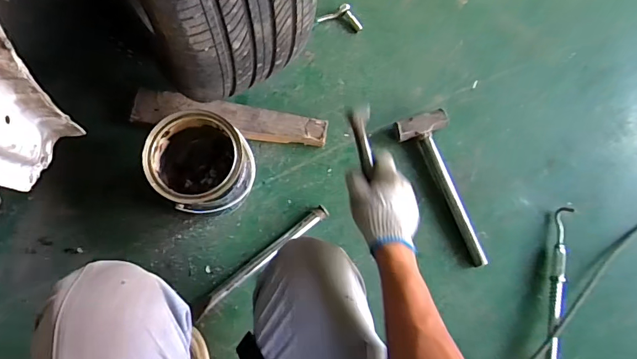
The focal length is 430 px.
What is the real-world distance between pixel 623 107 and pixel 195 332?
94.1cm

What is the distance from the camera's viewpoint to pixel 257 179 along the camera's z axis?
85.4cm

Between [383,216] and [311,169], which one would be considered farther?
[311,169]

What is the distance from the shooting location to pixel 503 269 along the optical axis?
79.3 cm

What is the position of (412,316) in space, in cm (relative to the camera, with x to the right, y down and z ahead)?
(10.3, 15.0, 46.6)

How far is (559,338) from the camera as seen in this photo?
75.5 centimetres

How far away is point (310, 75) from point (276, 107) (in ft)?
0.327

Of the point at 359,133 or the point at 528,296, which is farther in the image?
the point at 528,296

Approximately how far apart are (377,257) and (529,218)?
0.466 metres

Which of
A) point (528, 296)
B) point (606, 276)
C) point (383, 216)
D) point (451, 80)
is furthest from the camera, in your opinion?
point (451, 80)

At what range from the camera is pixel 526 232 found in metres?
0.829

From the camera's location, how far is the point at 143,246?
81.1cm

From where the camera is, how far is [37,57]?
788 millimetres

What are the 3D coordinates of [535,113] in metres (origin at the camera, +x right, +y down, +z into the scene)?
(0.463, -0.141, 0.910)

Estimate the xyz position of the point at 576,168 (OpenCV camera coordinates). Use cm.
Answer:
(52.0, -2.3, 85.7)

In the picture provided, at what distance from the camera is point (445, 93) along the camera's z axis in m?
0.895

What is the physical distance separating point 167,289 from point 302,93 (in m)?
0.547

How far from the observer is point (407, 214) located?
550 mm

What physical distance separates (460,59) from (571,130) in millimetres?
273

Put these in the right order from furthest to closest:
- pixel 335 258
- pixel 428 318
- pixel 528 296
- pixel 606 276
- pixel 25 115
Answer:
1. pixel 528 296
2. pixel 606 276
3. pixel 335 258
4. pixel 428 318
5. pixel 25 115

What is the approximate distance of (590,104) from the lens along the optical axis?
88.6 centimetres

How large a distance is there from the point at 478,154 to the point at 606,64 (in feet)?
1.093

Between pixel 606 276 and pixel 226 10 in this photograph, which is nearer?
pixel 226 10
